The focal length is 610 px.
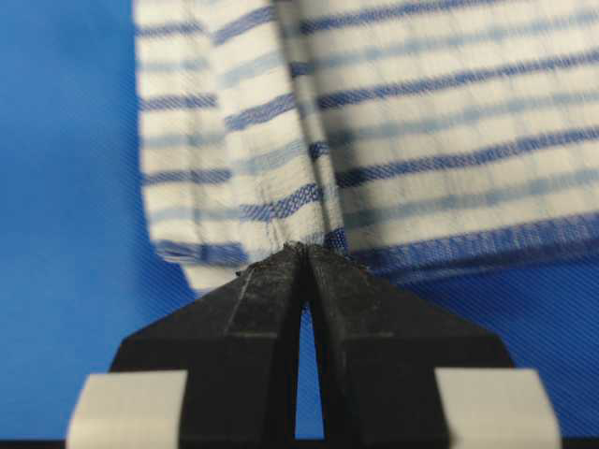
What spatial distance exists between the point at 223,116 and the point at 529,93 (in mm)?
99

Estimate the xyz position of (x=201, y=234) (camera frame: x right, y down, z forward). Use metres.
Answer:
(-0.030, 0.000, 0.193)

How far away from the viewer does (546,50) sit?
0.197 metres

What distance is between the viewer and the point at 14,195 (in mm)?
217

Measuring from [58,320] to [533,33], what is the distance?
0.611ft

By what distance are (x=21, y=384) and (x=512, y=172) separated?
179mm

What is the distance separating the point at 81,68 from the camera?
220mm

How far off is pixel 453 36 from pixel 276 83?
6.1 centimetres

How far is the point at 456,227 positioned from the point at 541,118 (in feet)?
0.147

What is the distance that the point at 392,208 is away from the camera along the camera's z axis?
195 mm

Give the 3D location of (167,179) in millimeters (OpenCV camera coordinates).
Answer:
(-41, -17, 196)

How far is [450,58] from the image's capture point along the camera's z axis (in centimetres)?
19.8

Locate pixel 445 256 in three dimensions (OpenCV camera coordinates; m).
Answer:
(0.047, 0.007, 0.193)

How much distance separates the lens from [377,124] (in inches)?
7.75

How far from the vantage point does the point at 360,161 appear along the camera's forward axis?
196mm

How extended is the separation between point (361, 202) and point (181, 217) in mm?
58

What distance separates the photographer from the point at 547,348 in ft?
0.630

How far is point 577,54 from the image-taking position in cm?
19.6
